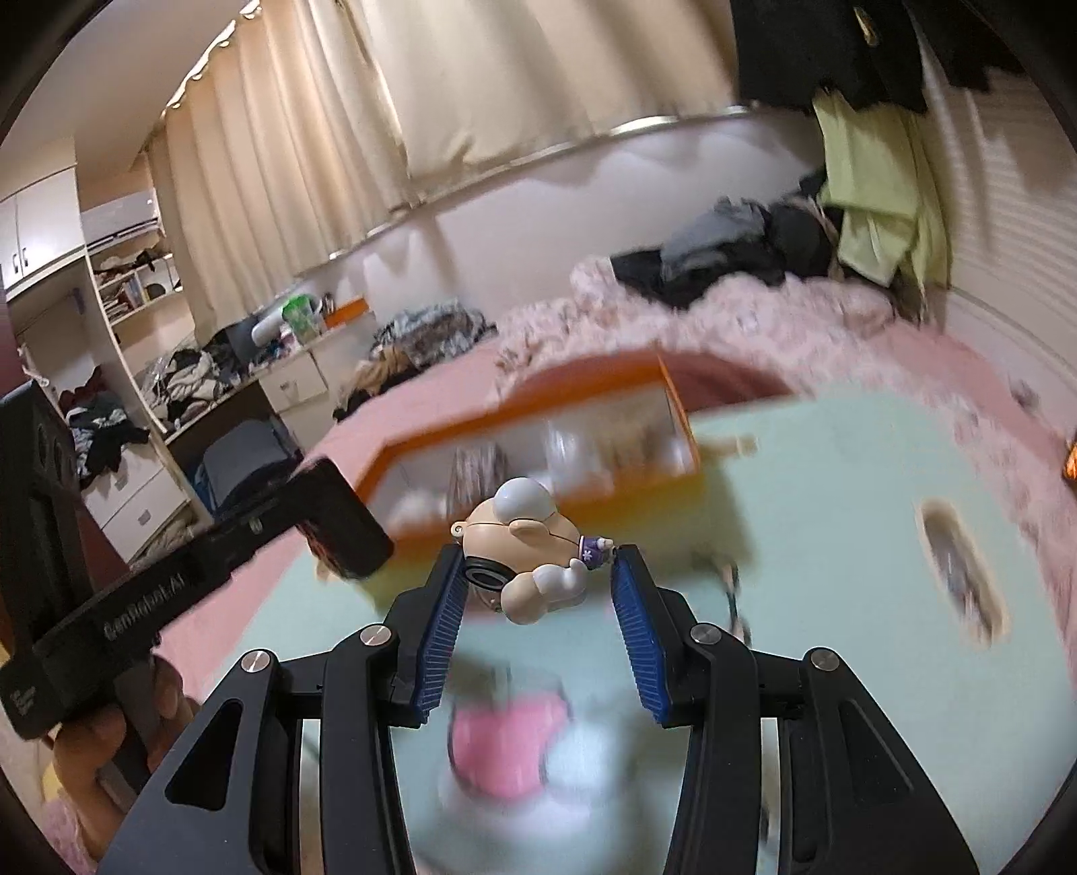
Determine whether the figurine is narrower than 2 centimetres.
No.

